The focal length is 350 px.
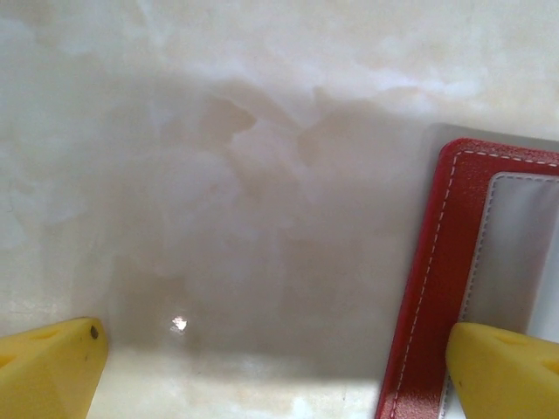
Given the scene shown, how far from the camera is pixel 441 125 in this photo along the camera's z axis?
88 mm

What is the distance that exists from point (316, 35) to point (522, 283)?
0.084 metres

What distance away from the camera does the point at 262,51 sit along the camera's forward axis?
0.279 feet

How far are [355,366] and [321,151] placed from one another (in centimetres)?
6.2

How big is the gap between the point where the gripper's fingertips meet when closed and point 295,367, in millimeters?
13

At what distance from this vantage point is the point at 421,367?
3.79 inches

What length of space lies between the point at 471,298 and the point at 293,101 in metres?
0.070

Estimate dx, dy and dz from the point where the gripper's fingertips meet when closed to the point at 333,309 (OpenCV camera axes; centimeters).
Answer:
(1.6, -0.7, 0.2)

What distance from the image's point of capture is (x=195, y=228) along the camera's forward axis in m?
0.092

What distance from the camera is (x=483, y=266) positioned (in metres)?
0.090

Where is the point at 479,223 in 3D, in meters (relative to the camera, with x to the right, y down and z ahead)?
(0.053, 0.003, 0.088)

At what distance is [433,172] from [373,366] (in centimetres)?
5.7

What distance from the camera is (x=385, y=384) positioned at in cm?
9.9

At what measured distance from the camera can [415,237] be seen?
93 mm

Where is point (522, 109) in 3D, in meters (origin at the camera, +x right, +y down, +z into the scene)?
(0.064, -0.027, 0.088)

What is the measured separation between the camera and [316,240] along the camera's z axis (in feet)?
0.304

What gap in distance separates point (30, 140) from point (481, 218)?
0.388 ft

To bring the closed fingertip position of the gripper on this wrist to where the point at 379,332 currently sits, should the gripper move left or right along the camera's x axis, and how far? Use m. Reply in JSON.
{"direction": "right", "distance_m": 0.029}

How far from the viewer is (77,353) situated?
0.264ft

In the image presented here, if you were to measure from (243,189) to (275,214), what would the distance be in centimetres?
1.1

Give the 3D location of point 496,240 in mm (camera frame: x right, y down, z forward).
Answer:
(58, 7, 89)

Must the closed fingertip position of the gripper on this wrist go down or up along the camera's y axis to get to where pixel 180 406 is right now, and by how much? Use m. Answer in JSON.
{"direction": "down", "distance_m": 0.023}
